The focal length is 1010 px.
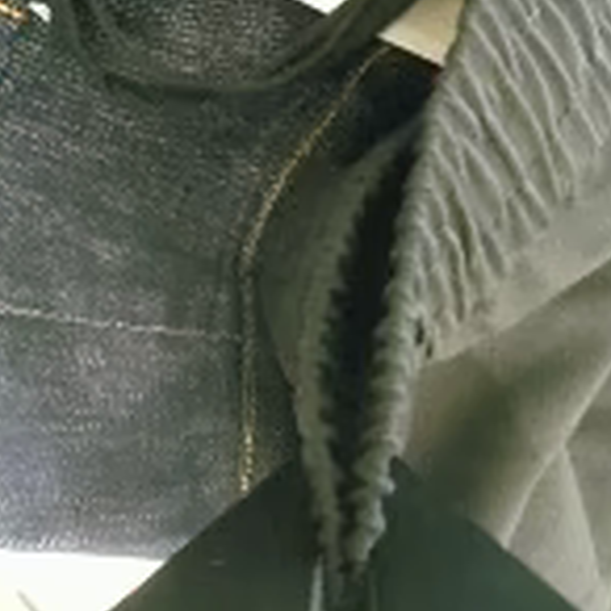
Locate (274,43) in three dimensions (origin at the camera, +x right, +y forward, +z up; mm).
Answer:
(-7, 216, 56)

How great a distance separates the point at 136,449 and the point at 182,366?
0.84 inches

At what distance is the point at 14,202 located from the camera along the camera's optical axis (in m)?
0.19

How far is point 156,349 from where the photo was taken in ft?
0.72

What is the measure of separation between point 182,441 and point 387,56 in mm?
101

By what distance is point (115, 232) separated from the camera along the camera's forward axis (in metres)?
0.21

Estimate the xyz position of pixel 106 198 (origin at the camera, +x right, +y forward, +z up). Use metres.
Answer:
(-0.040, 0.206, 0.022)

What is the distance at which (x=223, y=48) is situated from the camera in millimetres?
210

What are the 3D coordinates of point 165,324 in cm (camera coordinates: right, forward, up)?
(-3.1, 22.2, -0.4)

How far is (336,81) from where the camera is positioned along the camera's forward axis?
0.23 m

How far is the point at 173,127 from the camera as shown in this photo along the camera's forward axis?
8.27 inches

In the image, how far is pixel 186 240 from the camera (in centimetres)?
22.2

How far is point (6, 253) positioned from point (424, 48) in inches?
3.99

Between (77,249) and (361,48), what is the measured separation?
0.08 metres

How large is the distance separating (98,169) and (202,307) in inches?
1.67

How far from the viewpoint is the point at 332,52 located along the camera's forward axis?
0.22 metres

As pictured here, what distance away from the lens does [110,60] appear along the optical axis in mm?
195

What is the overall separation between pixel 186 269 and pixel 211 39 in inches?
1.98
